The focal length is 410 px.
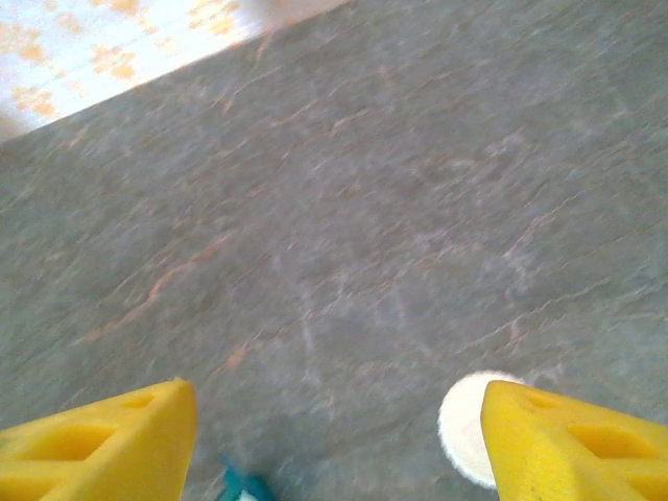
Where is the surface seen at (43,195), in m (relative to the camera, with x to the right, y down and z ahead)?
(-0.363, -0.063, 0.497)

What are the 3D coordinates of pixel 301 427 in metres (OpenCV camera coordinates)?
(-0.024, 0.119, 0.267)

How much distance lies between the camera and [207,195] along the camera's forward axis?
0.38m

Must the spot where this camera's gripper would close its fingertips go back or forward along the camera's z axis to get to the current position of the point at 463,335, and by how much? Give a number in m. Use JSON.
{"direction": "forward", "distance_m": 0.156}

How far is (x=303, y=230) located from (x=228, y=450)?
0.17 m

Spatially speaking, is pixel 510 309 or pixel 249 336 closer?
pixel 510 309

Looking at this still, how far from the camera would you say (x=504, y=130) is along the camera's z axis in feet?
0.95

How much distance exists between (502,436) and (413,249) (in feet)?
0.67

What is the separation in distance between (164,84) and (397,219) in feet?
1.18

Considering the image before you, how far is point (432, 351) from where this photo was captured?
25.3 cm

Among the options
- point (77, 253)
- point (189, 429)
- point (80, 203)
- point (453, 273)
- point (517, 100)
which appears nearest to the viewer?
point (189, 429)

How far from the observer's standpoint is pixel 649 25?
277 mm

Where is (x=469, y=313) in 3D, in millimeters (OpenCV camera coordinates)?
(81, 41, 253)

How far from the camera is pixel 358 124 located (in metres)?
0.34

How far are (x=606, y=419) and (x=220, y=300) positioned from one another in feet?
0.97

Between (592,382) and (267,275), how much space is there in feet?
0.74

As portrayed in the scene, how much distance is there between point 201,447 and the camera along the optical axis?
11.41 inches

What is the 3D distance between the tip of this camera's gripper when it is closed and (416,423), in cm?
17.0

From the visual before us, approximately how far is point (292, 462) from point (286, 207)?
190 millimetres

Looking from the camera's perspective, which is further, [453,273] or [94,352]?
[94,352]

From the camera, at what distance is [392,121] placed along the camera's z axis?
33.1cm

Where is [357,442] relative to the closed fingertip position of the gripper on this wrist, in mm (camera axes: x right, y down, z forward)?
(12, 85, 157)

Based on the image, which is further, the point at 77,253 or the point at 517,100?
the point at 77,253

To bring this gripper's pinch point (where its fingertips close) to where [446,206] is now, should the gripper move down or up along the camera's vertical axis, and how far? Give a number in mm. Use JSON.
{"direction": "up", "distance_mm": 64}

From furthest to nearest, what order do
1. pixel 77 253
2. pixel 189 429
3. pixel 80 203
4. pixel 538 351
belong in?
pixel 80 203 > pixel 77 253 > pixel 538 351 > pixel 189 429

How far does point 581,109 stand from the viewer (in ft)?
0.90

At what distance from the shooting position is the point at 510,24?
1.054 feet
